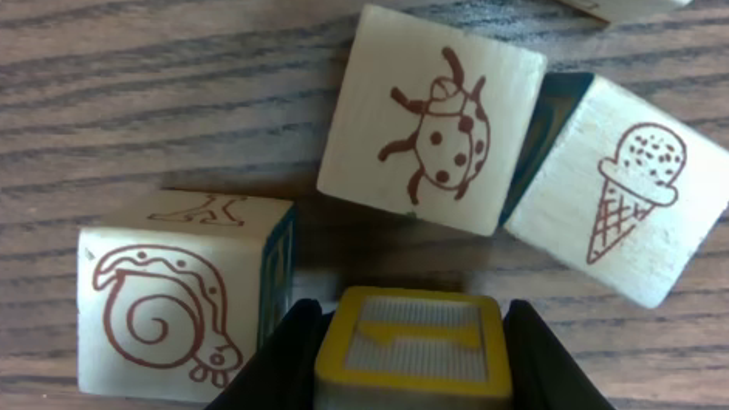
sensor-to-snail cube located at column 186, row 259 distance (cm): 8.1
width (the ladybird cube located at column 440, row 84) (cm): 2.9
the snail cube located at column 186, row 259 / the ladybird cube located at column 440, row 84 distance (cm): 4.9
